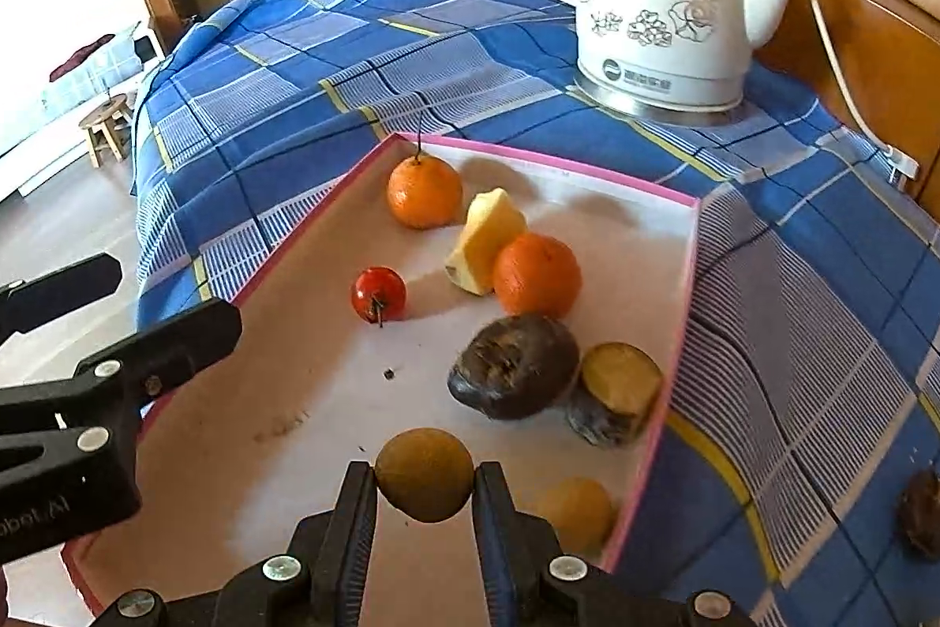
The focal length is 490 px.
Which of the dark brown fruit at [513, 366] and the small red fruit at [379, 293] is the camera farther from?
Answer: The small red fruit lies farther out.
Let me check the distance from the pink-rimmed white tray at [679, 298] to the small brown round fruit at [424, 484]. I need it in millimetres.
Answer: Close to 150 mm.
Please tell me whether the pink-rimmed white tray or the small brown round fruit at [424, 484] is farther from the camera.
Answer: The farther one is the pink-rimmed white tray.
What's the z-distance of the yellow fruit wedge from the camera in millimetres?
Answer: About 212 mm.
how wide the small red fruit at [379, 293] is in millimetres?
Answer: The small red fruit at [379, 293]: about 26 mm.
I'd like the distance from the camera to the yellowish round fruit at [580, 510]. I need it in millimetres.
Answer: Approximately 148 mm.
